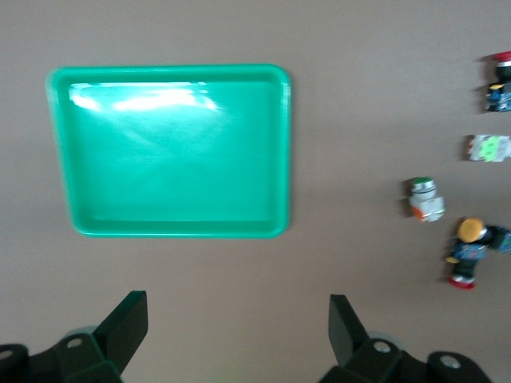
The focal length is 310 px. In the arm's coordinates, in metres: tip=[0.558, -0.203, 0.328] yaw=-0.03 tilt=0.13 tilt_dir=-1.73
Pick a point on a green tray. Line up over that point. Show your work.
Green tray: at (172, 151)
Going straight down, the gripper lands at: (254, 189)
Gap right in the image ≈ -0.124 m
Gap up in the image ≈ 0.063 m
Image right, in the arm's axes = (cos(yaw), sin(yaw)) = (cos(-0.03), sin(-0.03)) = (1.000, -0.030)
Image up, in the arm's axes = (-sin(yaw), cos(yaw)) = (0.030, 1.000)
Move = gap right × image right + gap up × image up = -0.124 × (1.000, -0.030) + 0.063 × (0.030, 1.000) = (-0.122, 0.067) m
Goal = tip + move = (0.558, -0.203) + (-0.122, 0.067) = (0.436, -0.136) m
Distance to move = √((-0.122)² + 0.067²) = 0.139 m
Lined up before the move (within 0.02 m)? 0.139 ≥ 0.02, so no
